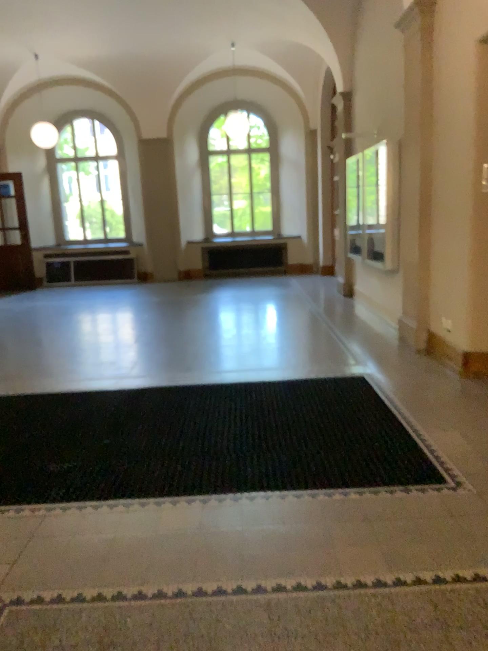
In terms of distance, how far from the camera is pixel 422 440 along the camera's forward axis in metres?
3.43

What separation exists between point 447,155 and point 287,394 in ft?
8.09

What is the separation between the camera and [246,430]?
3.79 metres

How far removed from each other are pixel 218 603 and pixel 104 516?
2.94ft

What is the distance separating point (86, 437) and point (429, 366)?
9.95 feet

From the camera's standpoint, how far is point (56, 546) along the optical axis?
249 cm

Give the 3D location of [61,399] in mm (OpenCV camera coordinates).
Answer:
(-1523, 677, 4590)

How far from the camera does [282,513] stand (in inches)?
106

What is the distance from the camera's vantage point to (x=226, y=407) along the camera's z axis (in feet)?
14.1

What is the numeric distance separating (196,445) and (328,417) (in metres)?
0.99

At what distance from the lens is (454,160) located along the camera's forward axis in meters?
4.57

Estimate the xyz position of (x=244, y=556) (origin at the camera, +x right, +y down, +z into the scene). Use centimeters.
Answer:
(0, 102, 234)

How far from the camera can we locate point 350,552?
7.71 ft

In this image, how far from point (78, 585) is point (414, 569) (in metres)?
1.36

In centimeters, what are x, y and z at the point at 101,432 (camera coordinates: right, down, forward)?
(-99, 80, 386)

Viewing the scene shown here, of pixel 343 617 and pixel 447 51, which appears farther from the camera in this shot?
pixel 447 51

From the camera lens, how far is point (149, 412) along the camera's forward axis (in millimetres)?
4230

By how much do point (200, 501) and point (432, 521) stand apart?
3.74 feet

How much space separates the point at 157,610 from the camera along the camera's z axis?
206 centimetres
